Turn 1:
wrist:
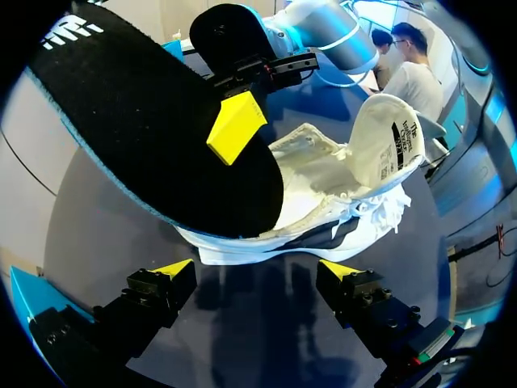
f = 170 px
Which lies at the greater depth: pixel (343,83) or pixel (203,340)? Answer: pixel (343,83)
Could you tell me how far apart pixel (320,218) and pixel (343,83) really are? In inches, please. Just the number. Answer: 23
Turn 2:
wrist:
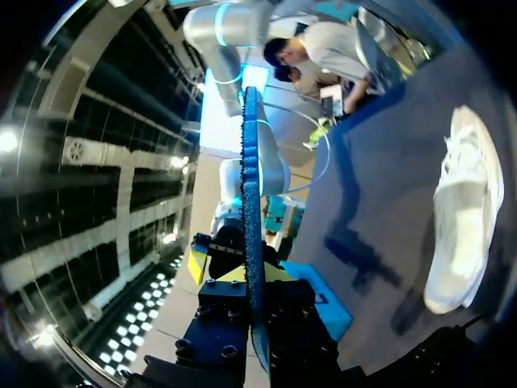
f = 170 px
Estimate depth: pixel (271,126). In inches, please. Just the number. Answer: 79
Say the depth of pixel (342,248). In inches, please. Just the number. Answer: 19
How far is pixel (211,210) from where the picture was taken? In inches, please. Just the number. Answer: 96
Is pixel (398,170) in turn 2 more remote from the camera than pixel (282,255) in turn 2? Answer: no
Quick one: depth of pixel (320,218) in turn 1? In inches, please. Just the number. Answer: 4
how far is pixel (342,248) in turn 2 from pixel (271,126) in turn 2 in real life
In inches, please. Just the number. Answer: 73
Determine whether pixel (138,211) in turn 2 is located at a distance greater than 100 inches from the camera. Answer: yes
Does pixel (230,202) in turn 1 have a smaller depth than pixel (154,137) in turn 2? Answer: yes
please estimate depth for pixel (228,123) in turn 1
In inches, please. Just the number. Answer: 3
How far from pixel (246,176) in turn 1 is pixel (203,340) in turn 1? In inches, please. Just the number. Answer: 7
